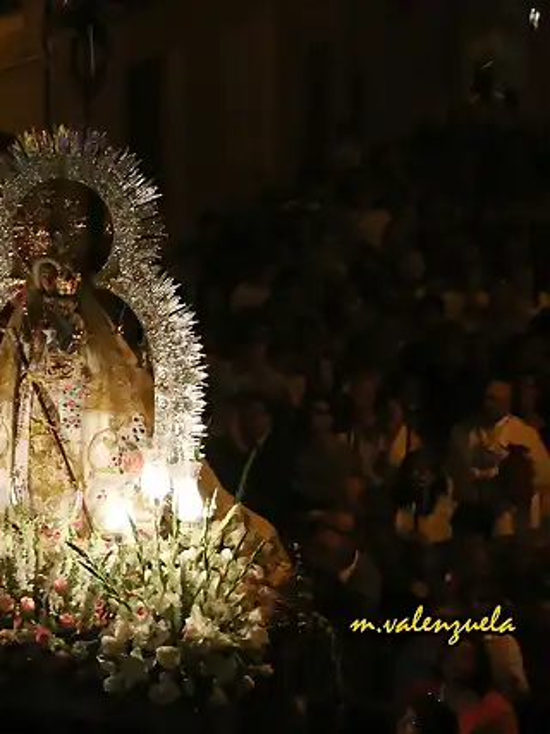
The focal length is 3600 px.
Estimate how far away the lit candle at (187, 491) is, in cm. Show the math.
Opposite edges: (183, 462), (191, 521)
Real size ≈ 22.0 cm
Apparent size = √((191 − 183)² + (521 − 462)²) = 60 px
Depth = focal length × real size ÷ apparent size = 3600 × 22.0 ÷ 60 = 1320.0 cm
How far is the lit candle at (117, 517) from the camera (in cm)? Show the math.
Opposite edges: (117, 493), (117, 535)
Real size ≈ 16.2 cm
Apparent size = 535 − 493 = 42 px
Depth = focal length × real size ÷ apparent size = 3600 × 16.2 ÷ 42 = 1388.6 cm
